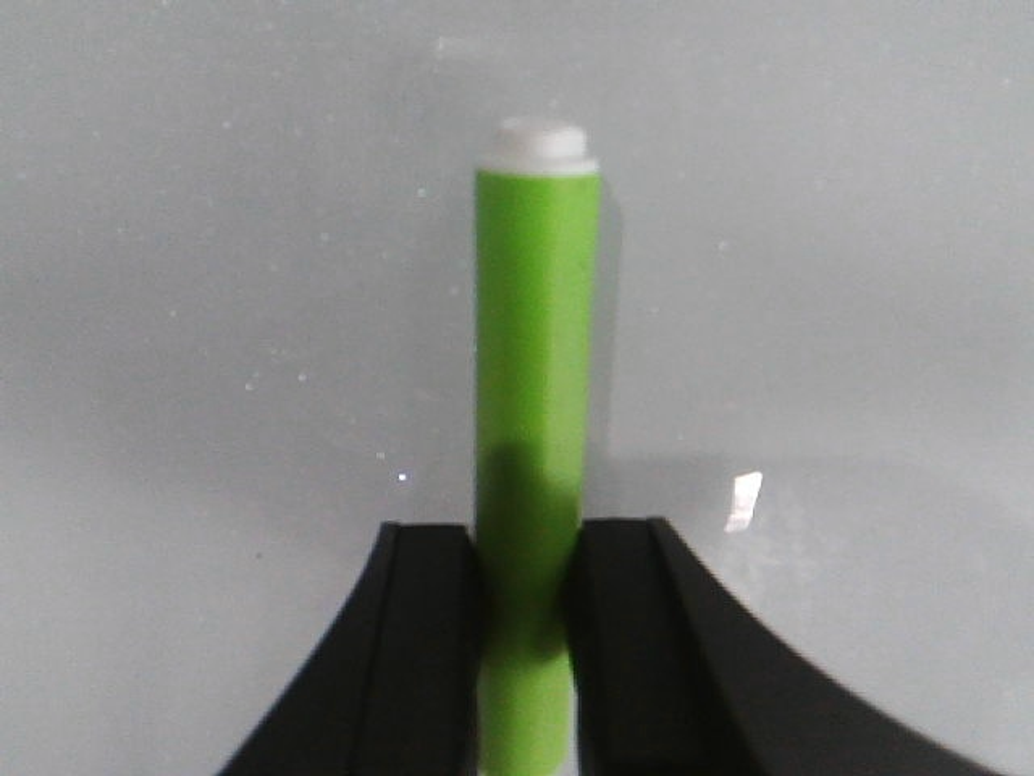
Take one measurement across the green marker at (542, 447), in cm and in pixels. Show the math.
True span ≈ 1.4 cm
Edge pixels: (477, 447), (584, 447)
Span in pixels = 584 - 477 = 107 px
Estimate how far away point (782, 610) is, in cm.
13.6
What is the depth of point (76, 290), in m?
0.127
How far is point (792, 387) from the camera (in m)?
0.124
